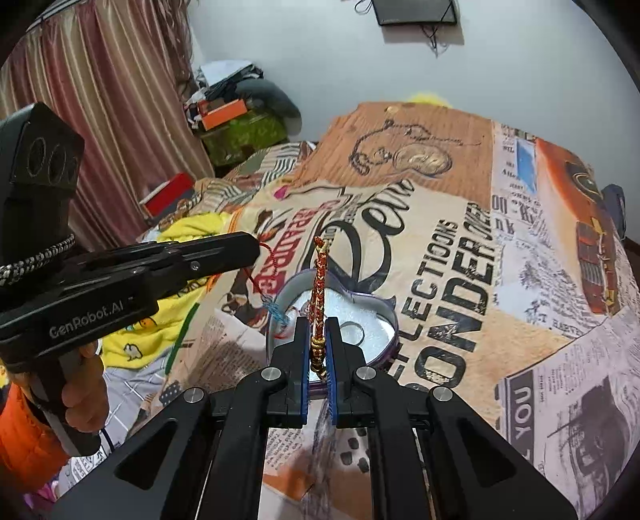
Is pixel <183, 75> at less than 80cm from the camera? nope
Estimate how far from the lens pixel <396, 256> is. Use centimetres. Somewhere near 22.3cm.
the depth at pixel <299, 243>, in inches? I'd say 10.9in.
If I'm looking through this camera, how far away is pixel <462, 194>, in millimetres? The camera is 343mm from pixel <462, 194>.
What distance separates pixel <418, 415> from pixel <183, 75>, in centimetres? Approximately 232.3cm.
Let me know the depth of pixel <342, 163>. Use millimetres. Estimated at 490mm.
